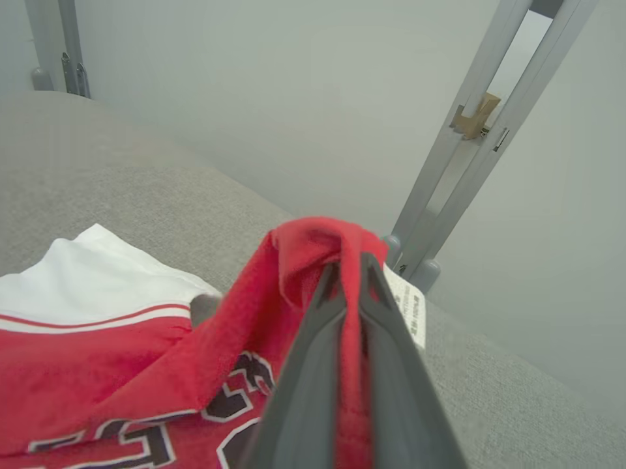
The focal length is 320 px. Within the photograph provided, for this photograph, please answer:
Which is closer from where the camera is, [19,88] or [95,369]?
[95,369]

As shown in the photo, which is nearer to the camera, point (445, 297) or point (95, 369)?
point (95, 369)

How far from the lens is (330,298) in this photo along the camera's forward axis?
3.40 inches

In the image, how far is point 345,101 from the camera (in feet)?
1.818

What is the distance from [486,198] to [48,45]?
41.13 inches

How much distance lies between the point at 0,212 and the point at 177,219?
135mm

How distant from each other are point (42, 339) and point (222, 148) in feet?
2.121

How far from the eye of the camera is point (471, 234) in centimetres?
53.2

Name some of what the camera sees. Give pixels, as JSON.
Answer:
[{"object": "white label", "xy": [410, 312]}, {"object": "cloth", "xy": [315, 247]}]

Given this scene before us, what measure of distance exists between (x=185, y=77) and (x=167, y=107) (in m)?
0.110

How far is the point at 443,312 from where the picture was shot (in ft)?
1.067

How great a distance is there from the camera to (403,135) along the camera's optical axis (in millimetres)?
526

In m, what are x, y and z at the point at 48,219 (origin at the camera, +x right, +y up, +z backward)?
(-0.221, 0.012, -0.281)

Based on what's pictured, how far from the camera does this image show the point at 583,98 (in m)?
0.372

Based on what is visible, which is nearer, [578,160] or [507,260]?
[578,160]

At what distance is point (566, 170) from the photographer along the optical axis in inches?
16.32

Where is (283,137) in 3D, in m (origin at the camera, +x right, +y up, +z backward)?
(-0.058, 0.198, -0.658)

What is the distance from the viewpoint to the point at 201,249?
29.7cm
